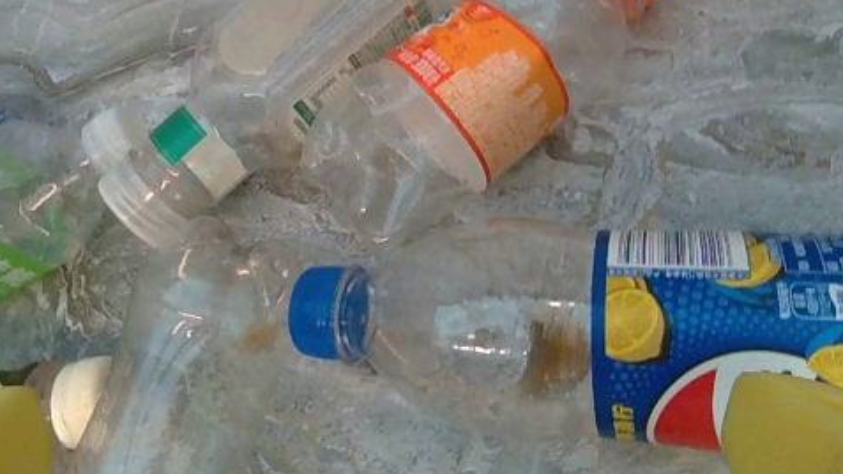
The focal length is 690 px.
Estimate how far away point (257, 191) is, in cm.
30.4
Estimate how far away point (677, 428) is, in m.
0.166
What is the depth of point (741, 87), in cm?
24.9
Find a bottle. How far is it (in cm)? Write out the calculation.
Pixel: (437, 117)
Endpoints: (451, 18), (536, 142)
Span in the image = sqrt((536 - 451)^2 + (142 - 18)^2) = 150 px
True span: about 5.2 cm
Distance = focal length * true span / span in the image = 690 * 5.2 / 150 = 23.9 cm
